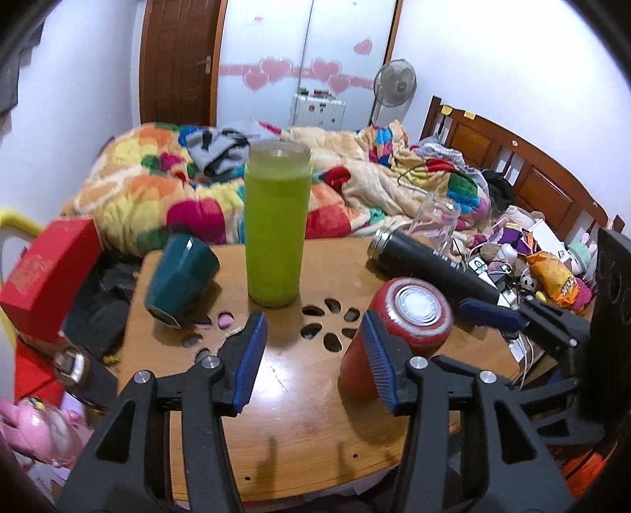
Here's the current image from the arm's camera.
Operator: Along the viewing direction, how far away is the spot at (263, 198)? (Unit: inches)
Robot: 7.7 inches
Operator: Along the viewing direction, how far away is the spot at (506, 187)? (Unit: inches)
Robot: 33.8 inches
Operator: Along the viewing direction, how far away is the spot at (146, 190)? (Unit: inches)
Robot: 17.2 inches
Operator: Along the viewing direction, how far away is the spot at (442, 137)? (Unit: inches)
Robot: 54.4 inches
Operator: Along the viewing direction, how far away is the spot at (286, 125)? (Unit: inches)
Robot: 77.8 inches
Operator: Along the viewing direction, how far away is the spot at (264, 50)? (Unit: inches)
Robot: 56.6 inches
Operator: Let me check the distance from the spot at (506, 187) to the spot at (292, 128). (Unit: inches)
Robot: 44.3 inches
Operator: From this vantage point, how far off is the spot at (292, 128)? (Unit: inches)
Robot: 45.1 inches
